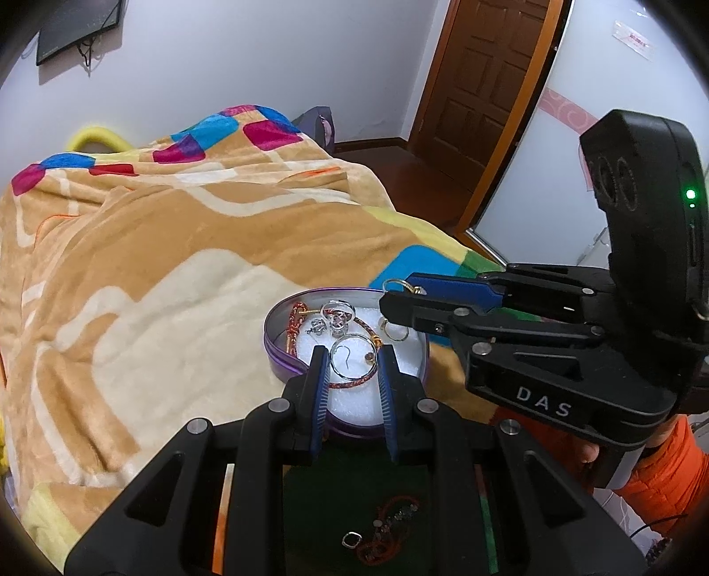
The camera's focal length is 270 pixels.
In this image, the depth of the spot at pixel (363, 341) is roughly 167 mm.
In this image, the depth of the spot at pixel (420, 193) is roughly 1534 mm.
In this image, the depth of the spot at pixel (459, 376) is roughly 171 mm.
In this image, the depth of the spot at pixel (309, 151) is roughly 519 mm.
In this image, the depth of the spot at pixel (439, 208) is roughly 1468 mm.
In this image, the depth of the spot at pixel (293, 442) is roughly 67 mm.
